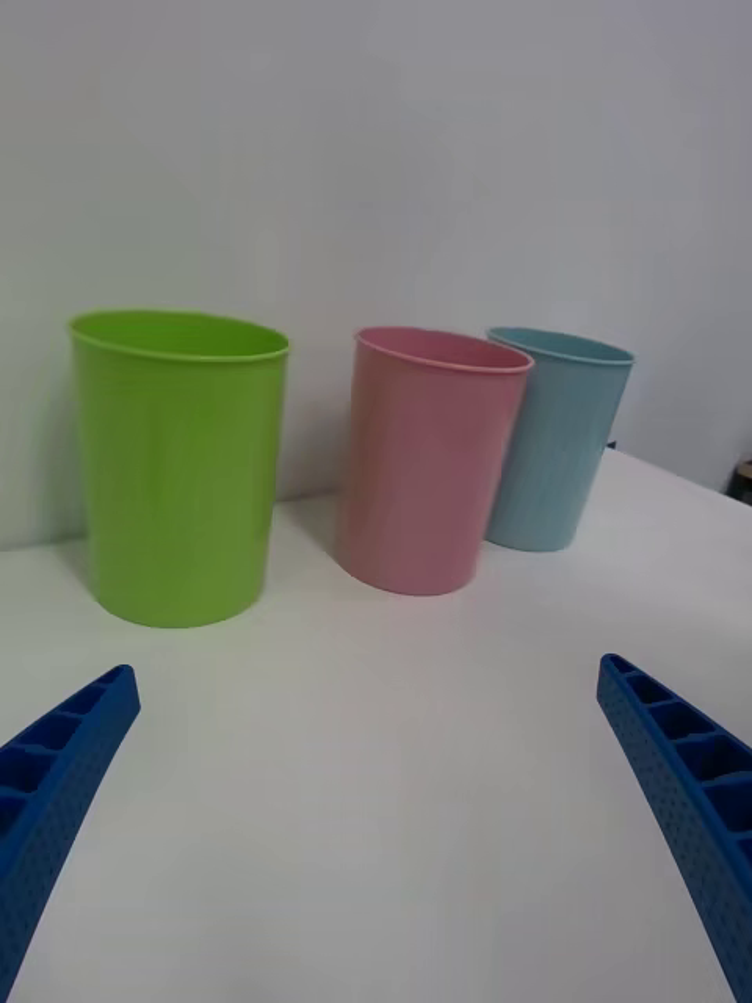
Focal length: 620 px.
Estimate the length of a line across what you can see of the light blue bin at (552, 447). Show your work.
Real size ≈ 26.4 cm
Edge pixels: (559, 551), (560, 333)
Size in pixels = sqrt((560 - 559)^2 + (551 - 333)^2) = 218 px
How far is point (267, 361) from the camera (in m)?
0.432
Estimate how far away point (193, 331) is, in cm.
53.8
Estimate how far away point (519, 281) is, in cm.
79.6
